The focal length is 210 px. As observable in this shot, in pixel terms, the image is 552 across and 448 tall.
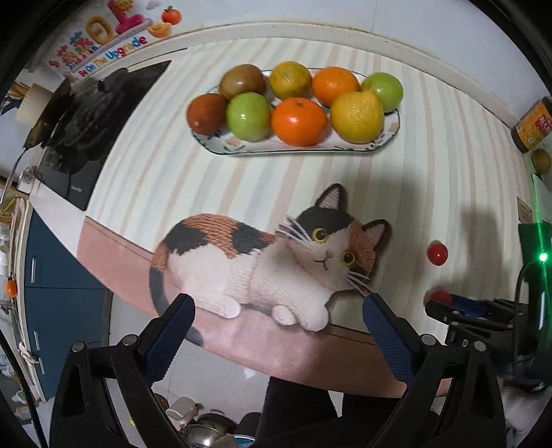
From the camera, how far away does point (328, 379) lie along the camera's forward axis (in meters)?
0.195

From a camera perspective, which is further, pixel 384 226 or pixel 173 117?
pixel 173 117

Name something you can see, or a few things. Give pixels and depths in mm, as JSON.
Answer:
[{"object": "oval floral-rimmed plate", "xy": [393, 129], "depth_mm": 208}]

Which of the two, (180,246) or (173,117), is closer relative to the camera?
(180,246)

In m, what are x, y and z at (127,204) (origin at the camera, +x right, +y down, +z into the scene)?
(-0.236, -0.047, 0.271)

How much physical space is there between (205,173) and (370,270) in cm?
23.3

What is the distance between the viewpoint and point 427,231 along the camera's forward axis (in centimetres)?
21.0

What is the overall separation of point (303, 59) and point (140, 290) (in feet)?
1.499

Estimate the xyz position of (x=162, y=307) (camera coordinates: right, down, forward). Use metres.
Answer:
(-0.150, 0.096, 0.235)

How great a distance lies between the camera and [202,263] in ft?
0.779

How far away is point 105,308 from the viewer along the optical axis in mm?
1013

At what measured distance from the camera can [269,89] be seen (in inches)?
10.30

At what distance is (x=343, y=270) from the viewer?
0.216 m

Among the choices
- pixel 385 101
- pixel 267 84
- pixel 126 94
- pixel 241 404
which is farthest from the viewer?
pixel 241 404

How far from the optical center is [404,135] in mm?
234

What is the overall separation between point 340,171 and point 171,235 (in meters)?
0.224

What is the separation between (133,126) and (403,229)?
48.3 cm

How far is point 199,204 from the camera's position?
252 millimetres
